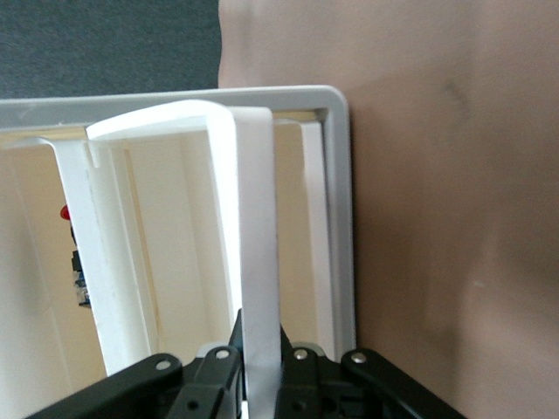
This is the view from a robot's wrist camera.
Prompt: Given the spot at (x=166, y=263) and the spot at (x=500, y=374), return the one farther from the camera.
Response: It would be the spot at (x=166, y=263).

Prompt: Given the spot at (x=35, y=375) and the spot at (x=458, y=321), return the one farther from the camera.
Response: It would be the spot at (x=35, y=375).

Prompt: Given the spot at (x=347, y=126) and the spot at (x=251, y=367), return the one farther from the camera.
Response: It would be the spot at (x=347, y=126).

